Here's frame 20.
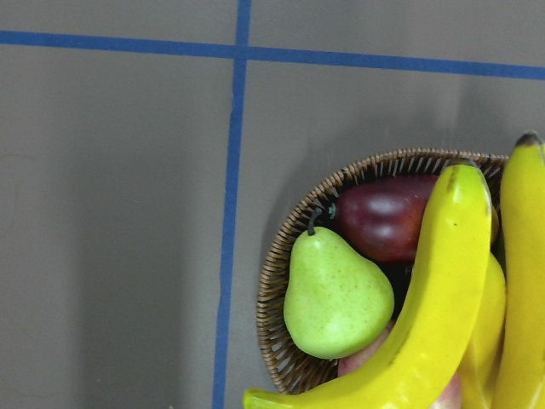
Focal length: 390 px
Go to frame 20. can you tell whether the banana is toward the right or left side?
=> right
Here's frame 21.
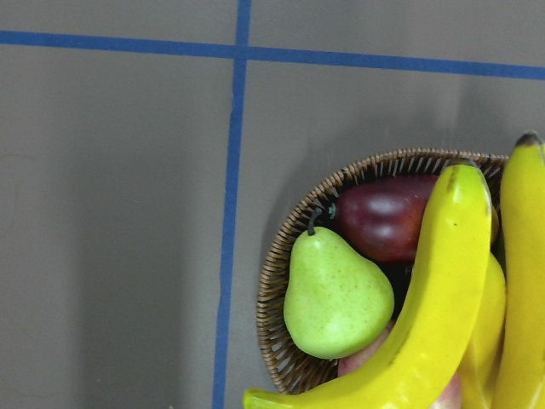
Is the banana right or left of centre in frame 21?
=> right
